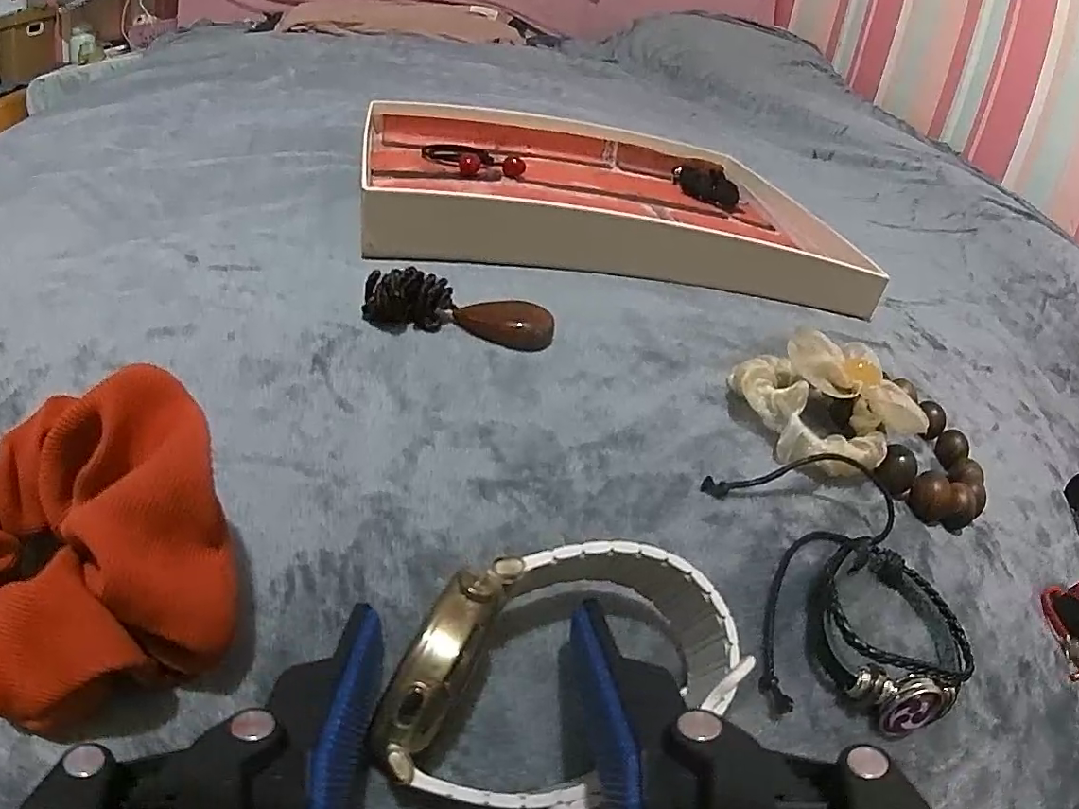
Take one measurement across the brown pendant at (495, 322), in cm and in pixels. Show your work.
True size ≈ 4.0 cm
Endpoints: (452, 317), (554, 329)
Size in pixels = √((554 − 452)² + (329 − 317)²) = 103 px
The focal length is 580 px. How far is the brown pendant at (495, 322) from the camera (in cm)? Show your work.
Distance = focal length × true size / size in pixels = 580 × 4.0 / 103 = 22.5 cm
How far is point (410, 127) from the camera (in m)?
0.42
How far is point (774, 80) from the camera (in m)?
0.91
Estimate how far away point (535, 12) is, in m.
1.42
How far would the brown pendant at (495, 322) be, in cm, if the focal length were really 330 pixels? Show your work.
Distance = focal length × true size / size in pixels = 330 × 4.0 / 103 = 12.8 cm
